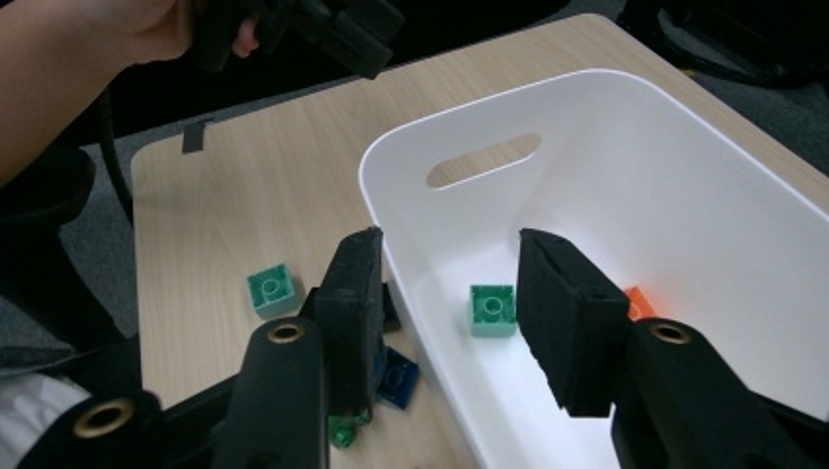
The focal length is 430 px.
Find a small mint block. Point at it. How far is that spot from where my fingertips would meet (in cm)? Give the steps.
Where the fingertips would meet: at (447, 259), depth: about 11.2 cm
Small mint block: at (493, 298), depth: about 30.4 cm
Forward = object depth - fingertip depth = 30.4 - 11.2 = 19.2 cm
Right of the fingertips: about 4.8 cm
Down from the fingertips: about 3.9 cm
Total distance = sqrt(forward^2 + right^2 + down^2) = sqrt(19.2^2 + 4.8^2 + 3.9^2) = 20.2 cm
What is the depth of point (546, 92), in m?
0.251
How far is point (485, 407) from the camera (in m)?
0.283
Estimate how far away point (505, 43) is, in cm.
52.9
